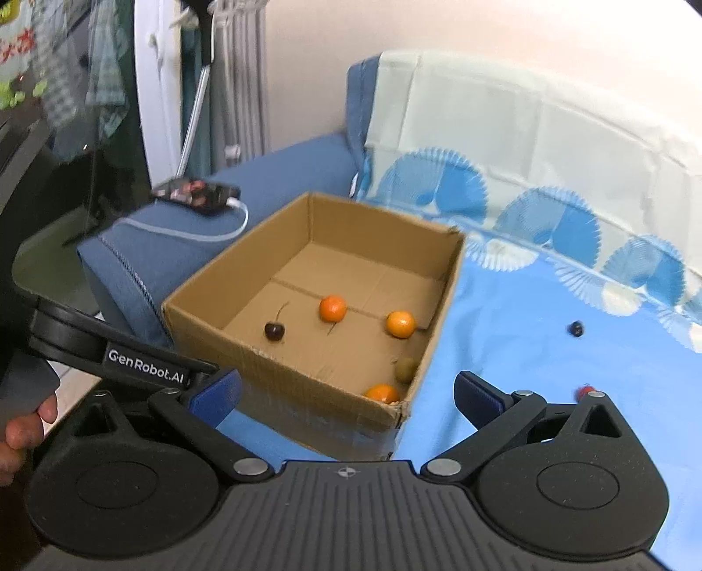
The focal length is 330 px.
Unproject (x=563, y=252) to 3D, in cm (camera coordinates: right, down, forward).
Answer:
(49.6, -9.6, 63.8)

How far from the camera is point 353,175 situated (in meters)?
0.739

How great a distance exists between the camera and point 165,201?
0.439 m

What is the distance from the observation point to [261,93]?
960 millimetres

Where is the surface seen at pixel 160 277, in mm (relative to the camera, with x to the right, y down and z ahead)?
(-230, -21, 355)

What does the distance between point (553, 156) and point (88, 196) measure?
185.3cm

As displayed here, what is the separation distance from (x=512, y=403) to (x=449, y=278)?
0.403 meters

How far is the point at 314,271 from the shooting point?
54.3 centimetres

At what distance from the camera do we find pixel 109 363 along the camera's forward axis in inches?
4.08

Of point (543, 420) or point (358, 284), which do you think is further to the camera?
point (358, 284)

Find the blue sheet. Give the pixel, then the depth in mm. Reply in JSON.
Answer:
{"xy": [548, 364], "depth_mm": 432}

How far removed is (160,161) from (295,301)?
91.6 cm

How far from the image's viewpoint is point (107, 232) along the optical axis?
370 millimetres

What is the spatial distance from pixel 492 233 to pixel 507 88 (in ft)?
1.129

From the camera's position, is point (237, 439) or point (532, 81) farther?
point (532, 81)

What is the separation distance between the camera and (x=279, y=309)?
0.474 m

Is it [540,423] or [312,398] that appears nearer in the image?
[540,423]

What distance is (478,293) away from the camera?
55.8 cm
